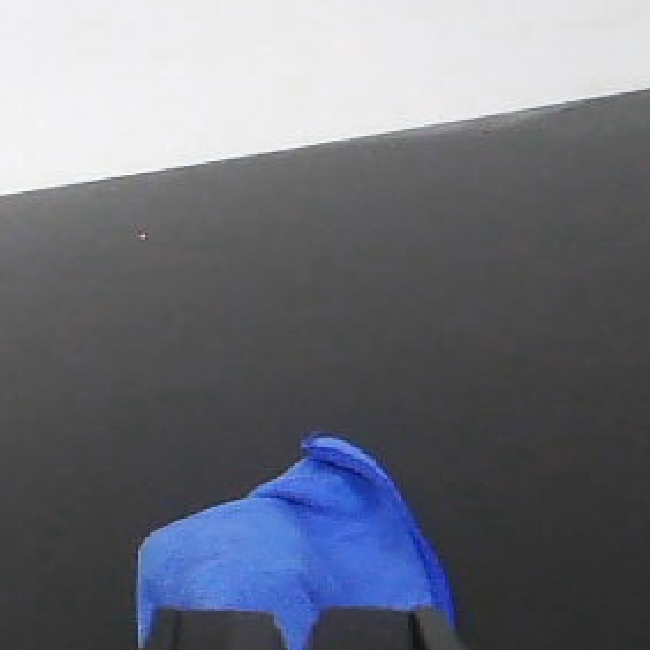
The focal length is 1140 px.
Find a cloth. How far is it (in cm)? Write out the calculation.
Pixel: (289, 540)
Edge pixels: (136, 612), (416, 520)
Apparent span = sqrt((416 - 136)^2 + (612 - 520)^2) = 295 px
True span ≈ 9.5 cm
Depth = focal length * true span / apparent span = 1140 * 9.5 / 295 = 36.7 cm
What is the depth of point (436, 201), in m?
0.67
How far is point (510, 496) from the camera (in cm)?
40.7
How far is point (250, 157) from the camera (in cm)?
79.1
